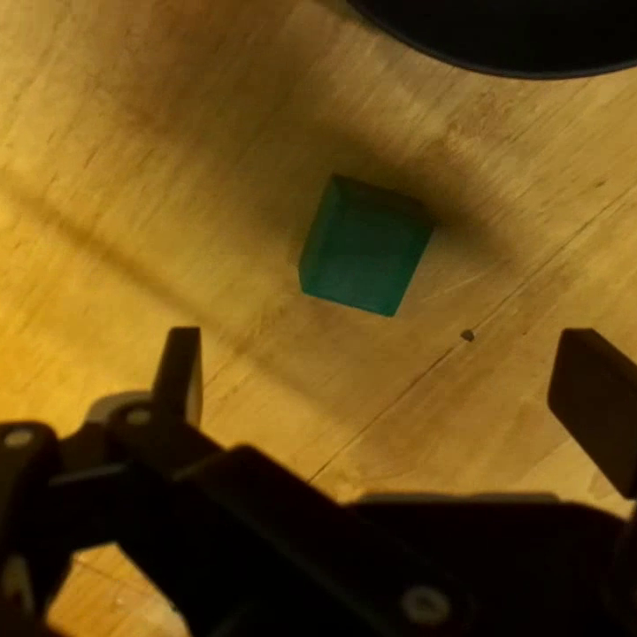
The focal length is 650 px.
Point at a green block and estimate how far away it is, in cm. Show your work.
Pixel: (369, 252)
Opposite edges: (345, 305), (386, 189)
Span in pixels = √((386 - 345)² + (305 - 189)²) = 123 px
Real span ≈ 4.3 cm
Depth = focal length · real span / span in pixels = 650 · 4.3 / 123 = 22.7 cm
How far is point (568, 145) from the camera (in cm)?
22.7
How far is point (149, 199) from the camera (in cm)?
23.8
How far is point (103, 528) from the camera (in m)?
0.116
